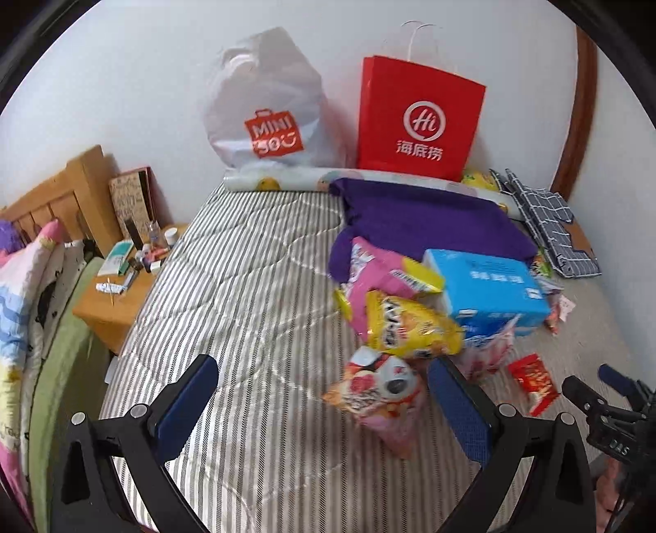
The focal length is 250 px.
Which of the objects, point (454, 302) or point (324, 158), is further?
point (324, 158)

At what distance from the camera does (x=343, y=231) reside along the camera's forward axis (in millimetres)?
292

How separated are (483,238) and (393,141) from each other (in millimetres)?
249

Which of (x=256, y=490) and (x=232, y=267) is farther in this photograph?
(x=232, y=267)

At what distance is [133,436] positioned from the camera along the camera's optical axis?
0.160ft

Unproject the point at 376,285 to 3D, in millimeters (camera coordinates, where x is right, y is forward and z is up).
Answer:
(46, 213, 0)

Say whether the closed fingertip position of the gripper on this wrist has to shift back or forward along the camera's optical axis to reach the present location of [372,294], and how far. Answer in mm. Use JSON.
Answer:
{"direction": "forward", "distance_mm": 74}

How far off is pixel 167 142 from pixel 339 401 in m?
0.717

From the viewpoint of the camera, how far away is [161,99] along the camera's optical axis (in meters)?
0.408

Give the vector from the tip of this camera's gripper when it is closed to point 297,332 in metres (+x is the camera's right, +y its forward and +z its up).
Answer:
(-0.025, 0.112, -0.011)

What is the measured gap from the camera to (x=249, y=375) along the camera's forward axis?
20.7 cm

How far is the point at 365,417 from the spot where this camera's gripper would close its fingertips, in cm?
6.0

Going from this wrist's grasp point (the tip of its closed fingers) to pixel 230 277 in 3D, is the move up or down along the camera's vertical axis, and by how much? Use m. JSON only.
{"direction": "up", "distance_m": 0.044}

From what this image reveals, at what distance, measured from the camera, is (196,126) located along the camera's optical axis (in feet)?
1.572

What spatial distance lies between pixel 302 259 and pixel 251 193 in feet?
0.678

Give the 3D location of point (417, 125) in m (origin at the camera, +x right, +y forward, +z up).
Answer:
(0.180, 0.386, 0.305)

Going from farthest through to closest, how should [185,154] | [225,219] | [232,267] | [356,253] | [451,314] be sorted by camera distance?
[185,154], [225,219], [232,267], [356,253], [451,314]

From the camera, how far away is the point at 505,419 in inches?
2.26

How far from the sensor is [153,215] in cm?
61.2

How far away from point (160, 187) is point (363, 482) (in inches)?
31.97

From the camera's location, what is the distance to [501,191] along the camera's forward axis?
484mm

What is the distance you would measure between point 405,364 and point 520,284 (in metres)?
0.181

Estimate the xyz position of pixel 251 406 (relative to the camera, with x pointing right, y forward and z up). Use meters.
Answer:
(-0.061, 0.188, -0.102)

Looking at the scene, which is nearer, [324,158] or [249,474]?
[249,474]

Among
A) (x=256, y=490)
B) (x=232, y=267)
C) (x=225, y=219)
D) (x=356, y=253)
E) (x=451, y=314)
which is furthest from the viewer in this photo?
(x=225, y=219)

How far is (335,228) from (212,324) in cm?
22.0

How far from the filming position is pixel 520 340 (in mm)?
237
